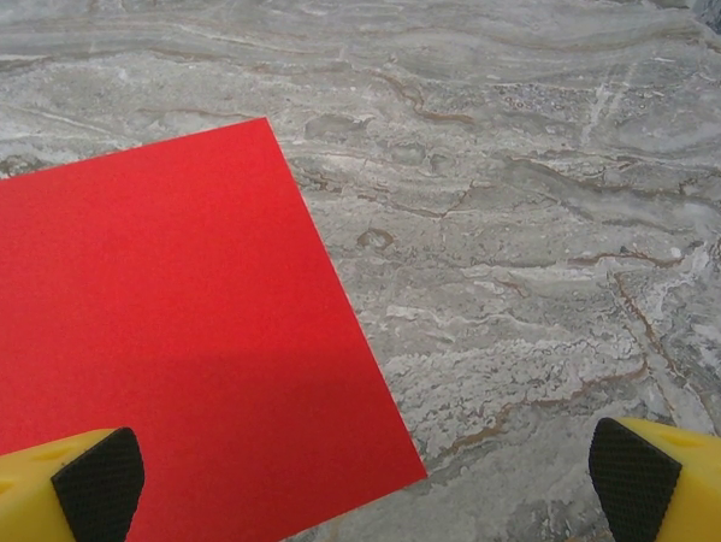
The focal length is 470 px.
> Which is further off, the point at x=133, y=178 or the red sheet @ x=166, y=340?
point at x=133, y=178
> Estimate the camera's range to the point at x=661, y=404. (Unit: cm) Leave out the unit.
15.5
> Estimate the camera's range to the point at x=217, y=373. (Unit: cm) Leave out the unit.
16.1
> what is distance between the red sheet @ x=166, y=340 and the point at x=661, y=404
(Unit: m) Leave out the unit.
0.171
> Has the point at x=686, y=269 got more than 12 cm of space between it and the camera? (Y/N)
Y.
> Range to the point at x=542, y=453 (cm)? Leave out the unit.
14.6
